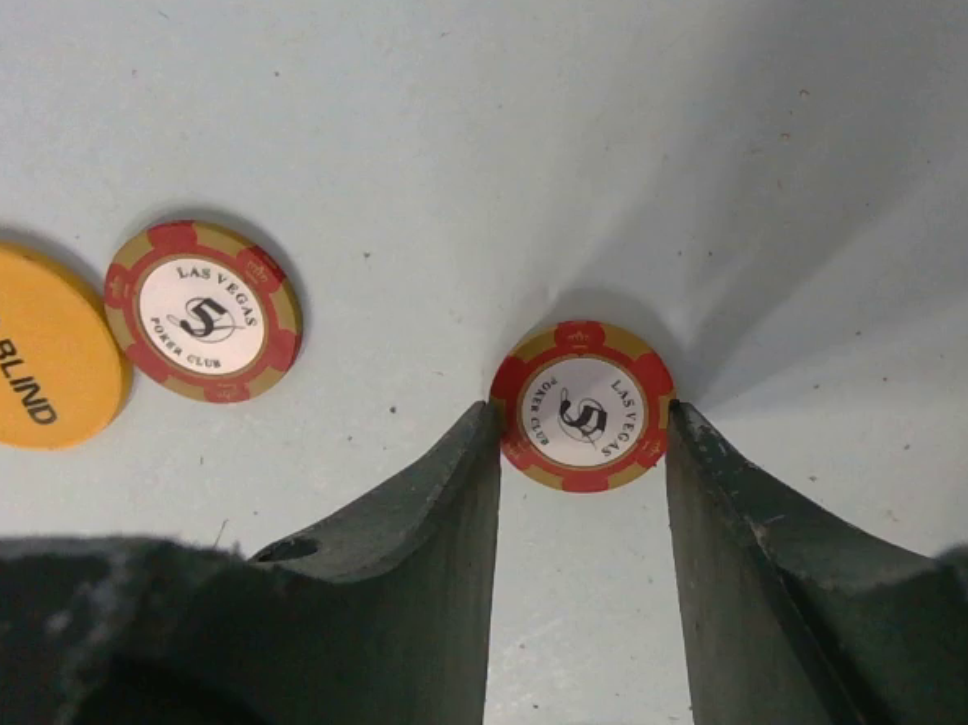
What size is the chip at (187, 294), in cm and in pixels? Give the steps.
Actual size ≈ 3.9 cm
Edge pixels: (132, 239), (274, 382)
Size in the image = √((274 - 132)² + (382 - 239)²) = 202 px
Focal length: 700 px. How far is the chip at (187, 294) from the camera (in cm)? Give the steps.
Distance = focal length · actual size / size in the image = 700 · 3.9 / 202 = 13.5 cm
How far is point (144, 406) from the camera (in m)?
0.15
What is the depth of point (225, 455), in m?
0.16
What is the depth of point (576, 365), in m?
0.14
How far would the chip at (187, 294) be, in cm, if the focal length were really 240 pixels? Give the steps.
Distance = focal length · actual size / size in the image = 240 · 3.9 / 202 = 4.6 cm
